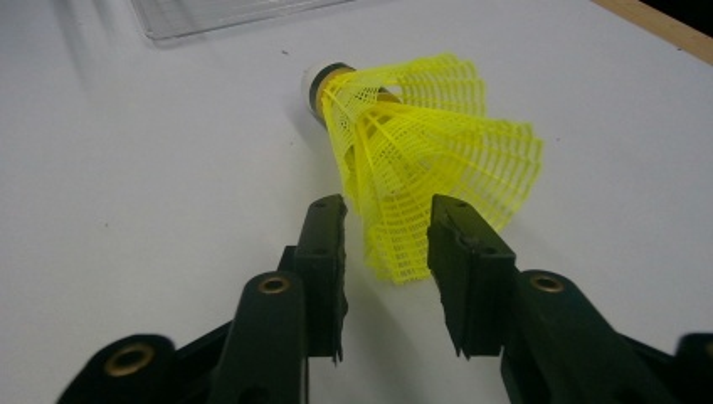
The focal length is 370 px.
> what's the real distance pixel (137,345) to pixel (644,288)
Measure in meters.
0.170 meters
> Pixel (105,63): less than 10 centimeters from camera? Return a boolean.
false
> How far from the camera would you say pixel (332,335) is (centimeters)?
7.4 centimeters
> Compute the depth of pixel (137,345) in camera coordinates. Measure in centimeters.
5.8 centimeters
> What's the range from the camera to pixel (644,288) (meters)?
0.142 meters
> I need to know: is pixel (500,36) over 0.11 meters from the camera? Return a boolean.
true
